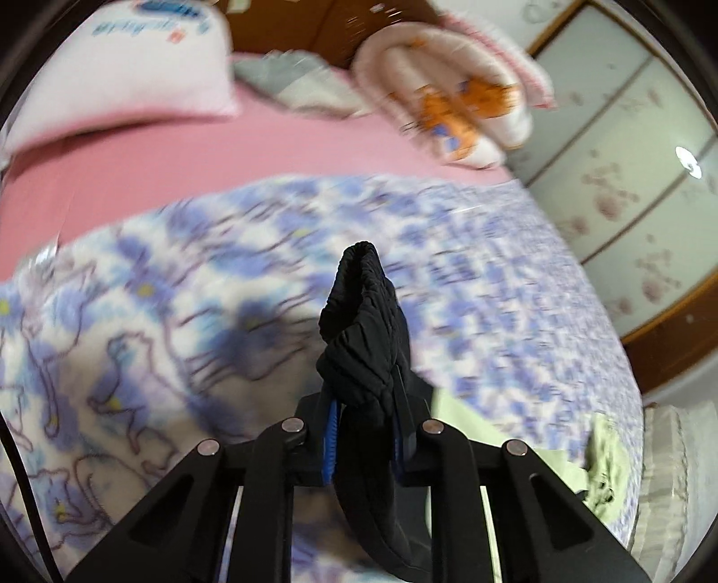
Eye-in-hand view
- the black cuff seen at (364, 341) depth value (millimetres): 97
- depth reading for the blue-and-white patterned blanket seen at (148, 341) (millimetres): 161
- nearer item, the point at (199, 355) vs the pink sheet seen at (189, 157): point at (199, 355)
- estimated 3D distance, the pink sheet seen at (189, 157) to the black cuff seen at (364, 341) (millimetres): 344
